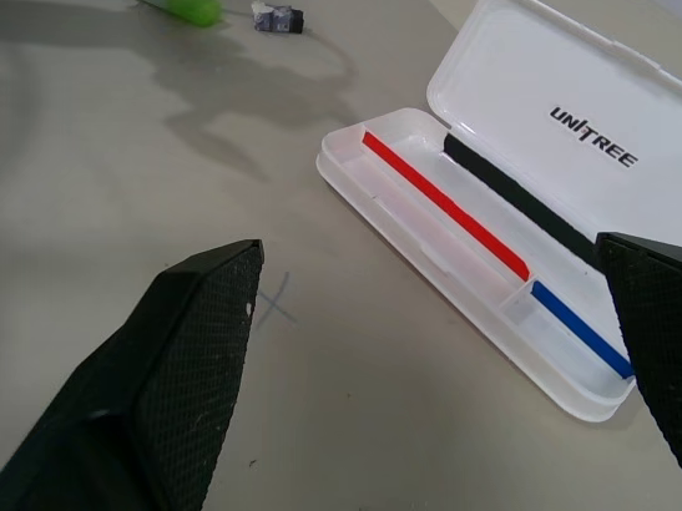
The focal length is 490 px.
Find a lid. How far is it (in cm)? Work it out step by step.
Location: (619, 146)
Edge pixels: (567, 219), (659, 66)
Apparent size = sqrt((659 - 567)**2 + (219 - 66)**2) = 179 px
Real size ~ 8.6 cm
Depth = focal length * real size / apparent size = 490 * 8.6 / 179 = 23.5 cm
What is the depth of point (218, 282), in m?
0.079
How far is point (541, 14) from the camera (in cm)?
26.3
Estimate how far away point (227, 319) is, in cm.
8.2
